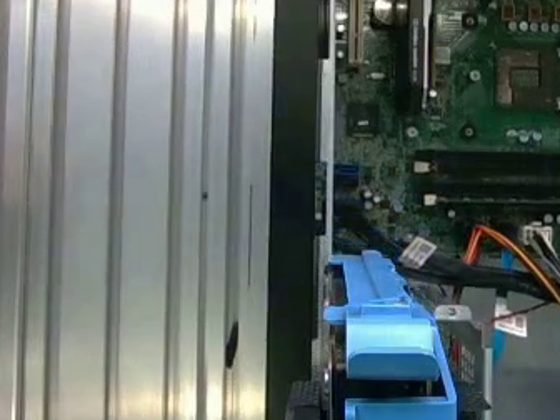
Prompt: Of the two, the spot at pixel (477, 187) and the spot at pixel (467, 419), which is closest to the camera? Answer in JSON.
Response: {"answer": "spot at pixel (467, 419)"}

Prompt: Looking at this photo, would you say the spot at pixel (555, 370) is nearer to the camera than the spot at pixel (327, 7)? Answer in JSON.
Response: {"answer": false}

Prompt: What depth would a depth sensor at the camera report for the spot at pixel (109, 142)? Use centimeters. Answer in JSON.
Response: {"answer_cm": 45.7}

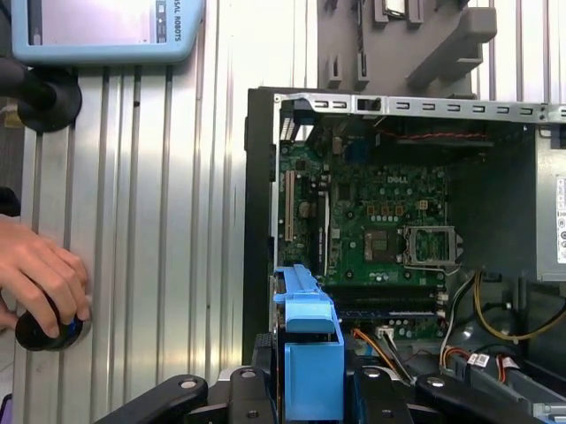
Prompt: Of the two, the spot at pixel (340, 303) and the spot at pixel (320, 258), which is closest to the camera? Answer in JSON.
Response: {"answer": "spot at pixel (320, 258)"}

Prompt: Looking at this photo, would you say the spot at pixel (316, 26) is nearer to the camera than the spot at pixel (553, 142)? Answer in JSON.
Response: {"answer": false}

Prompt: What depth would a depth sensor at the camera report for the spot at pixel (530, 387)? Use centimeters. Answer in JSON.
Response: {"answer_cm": 34.1}

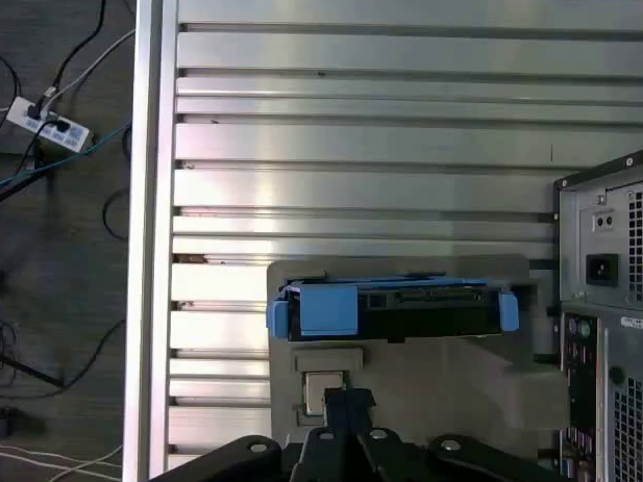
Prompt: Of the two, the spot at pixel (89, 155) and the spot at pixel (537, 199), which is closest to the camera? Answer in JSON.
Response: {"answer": "spot at pixel (537, 199)"}

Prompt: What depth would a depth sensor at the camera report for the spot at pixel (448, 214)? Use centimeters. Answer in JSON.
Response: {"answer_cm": 35.2}

